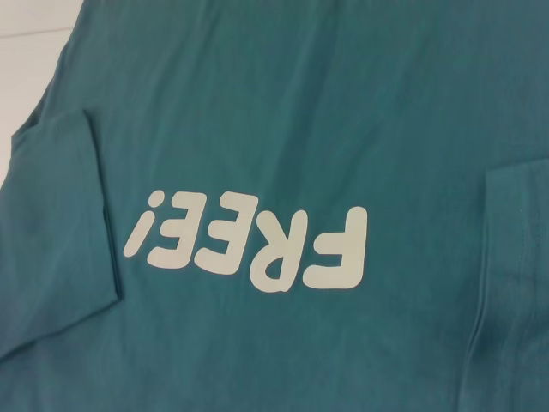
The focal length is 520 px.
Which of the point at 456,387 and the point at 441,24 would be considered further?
the point at 441,24

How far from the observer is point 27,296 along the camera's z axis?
0.383 m

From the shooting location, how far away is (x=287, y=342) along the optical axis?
279mm

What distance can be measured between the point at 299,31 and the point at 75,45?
0.807 feet

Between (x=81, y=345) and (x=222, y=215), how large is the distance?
12.7cm

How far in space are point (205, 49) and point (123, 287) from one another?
7.60 inches

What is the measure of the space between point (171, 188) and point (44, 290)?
0.392 feet

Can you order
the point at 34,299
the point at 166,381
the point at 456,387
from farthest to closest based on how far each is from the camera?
the point at 34,299 > the point at 166,381 > the point at 456,387

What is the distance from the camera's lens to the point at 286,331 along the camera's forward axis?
28.2 cm

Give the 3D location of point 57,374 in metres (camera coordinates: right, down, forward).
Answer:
(-0.145, 0.109, 0.343)

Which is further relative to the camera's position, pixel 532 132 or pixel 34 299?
pixel 34 299

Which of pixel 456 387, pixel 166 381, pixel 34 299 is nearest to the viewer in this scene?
pixel 456 387

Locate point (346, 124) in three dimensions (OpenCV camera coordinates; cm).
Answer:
(4.1, -5.1, 31.7)

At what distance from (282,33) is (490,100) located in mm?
161

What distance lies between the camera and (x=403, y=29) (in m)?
0.326

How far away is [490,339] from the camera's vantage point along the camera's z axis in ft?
0.762

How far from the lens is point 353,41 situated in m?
0.341

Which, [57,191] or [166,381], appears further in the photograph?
[57,191]

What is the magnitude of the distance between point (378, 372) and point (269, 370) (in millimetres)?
59

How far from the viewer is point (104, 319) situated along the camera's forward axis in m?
0.344

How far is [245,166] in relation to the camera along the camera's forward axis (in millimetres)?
342

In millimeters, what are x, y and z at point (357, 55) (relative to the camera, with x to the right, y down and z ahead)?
(50, -98, 335)

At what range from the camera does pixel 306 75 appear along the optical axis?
34.9 cm
